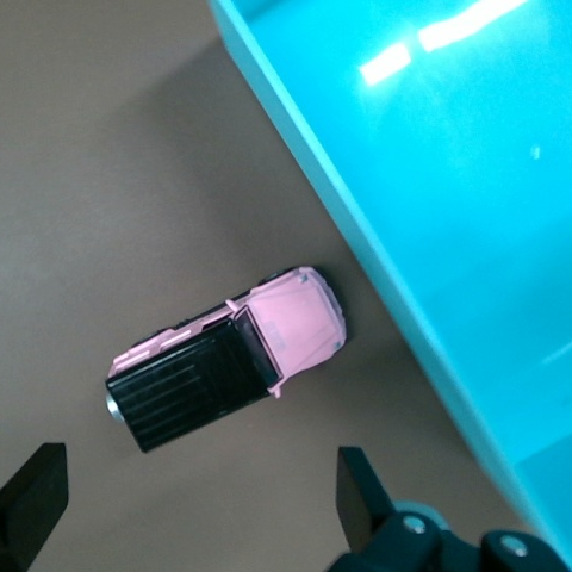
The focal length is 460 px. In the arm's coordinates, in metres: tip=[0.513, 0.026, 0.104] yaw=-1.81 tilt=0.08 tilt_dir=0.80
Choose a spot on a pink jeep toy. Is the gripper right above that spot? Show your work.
Pink jeep toy: pixel (227, 358)
Spot straight below the gripper: (220, 403)
Gap right in the image ≈ 0.004 m
Gap up in the image ≈ 0.023 m
Image right, in the arm's axes = (cos(yaw), sin(yaw)) = (cos(-1.81), sin(-1.81)) = (-0.237, -0.972)
Image up, in the arm's axes = (-sin(yaw), cos(yaw)) = (0.972, -0.237)
Move = gap right × image right + gap up × image up = 0.004 × (-0.237, -0.972) + 0.023 × (0.972, -0.237) = (0.021, -0.009) m
Goal = tip + move = (0.513, 0.026) + (0.021, -0.009) = (0.534, 0.017) m
Length of the move = √(0.021² + (-0.009)²) = 0.023 m
Lined up (within 0.02 m)? 0.023 ≥ 0.02, so no
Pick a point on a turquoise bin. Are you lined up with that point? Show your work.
Turquoise bin: pixel (446, 125)
Spot straight below the gripper: (220, 403)
Gap right in the image ≈ 0.119 m
Gap up in the image ≈ 0.139 m
Image right, in the arm's axes = (cos(yaw), sin(yaw)) = (cos(-1.81), sin(-1.81)) = (-0.237, -0.972)
Image up, in the arm's axes = (-sin(yaw), cos(yaw)) = (0.972, -0.237)
Move = gap right × image right + gap up × image up = 0.119 × (-0.237, -0.972) + 0.139 × (0.972, -0.237) = (0.107, -0.149) m
Goal = tip + move = (0.513, 0.026) + (0.107, -0.149) = (0.620, -0.123) m
Length of the move = √(0.107² + (-0.149)²) = 0.183 m
Lined up (within 0.02 m)? 0.183 ≥ 0.02, so no
